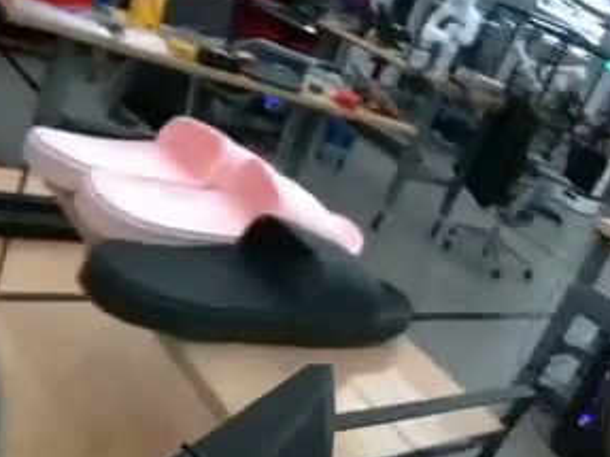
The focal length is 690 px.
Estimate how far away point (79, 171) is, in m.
0.503
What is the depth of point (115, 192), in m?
0.482
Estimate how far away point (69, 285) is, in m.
0.671
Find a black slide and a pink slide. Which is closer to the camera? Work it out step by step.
Black slide: at (273, 290), depth ≈ 45.3 cm
Pink slide: at (192, 149), depth ≈ 60.0 cm
Comparison: 45.3 < 60.0
Answer: black slide
